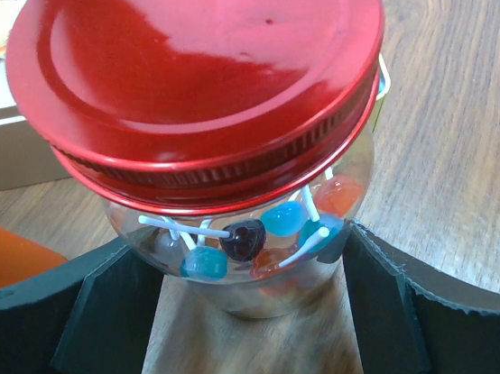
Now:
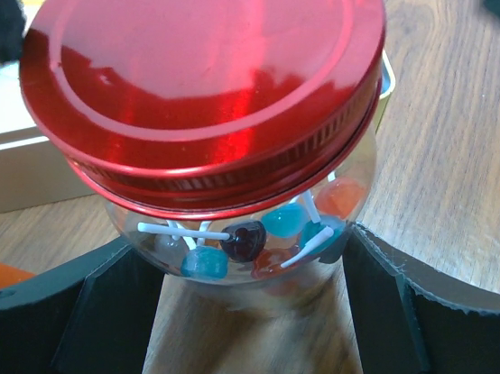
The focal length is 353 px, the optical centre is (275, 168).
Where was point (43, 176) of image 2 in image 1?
[46, 152]
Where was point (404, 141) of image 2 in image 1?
[394, 123]
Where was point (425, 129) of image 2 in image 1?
[415, 111]
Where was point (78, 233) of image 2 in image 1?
[79, 209]
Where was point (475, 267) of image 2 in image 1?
[459, 242]
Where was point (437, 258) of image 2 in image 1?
[423, 233]
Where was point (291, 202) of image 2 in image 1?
moved
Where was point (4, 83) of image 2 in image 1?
hidden
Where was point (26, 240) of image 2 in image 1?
[30, 214]
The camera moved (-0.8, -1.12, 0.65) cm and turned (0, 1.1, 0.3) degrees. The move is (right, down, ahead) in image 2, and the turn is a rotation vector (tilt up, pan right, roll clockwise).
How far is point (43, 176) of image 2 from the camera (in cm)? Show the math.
In image 1: (46, 152)
Lens distortion: small
Without the rotation = (46, 152) rotated by (0, -1.1, -0.3) degrees = (36, 153)
Parallax in y = 153 − 176 = -23 px
Pixels from centre = 153 − 168 = -15 px
Depth = (focal length × move down − pixels from centre × move ahead) / parallax = (353 × (-1.12) − (-15) × 0.65) / (-23) = (-395.36 − (-9.75)) / (-23) = -385.61 / (-23) = 16.8 cm
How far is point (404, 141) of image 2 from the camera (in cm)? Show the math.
In image 1: (394, 123)
Lens distortion: small
Without the rotation = (394, 123) rotated by (0, -1.1, -0.3) degrees = (386, 123)
Parallax in x = 386 − 404 = -18 px
Pixels from centre = 386 − 275 = 111 px
Depth = (focal length × move right − pixels from centre × move ahead) / parallax = (353 × (-0.8) − 111 × 0.65) / (-18) = (-282.4 − 72.15) / (-18) = -354.55 / (-18) = 19.7 cm
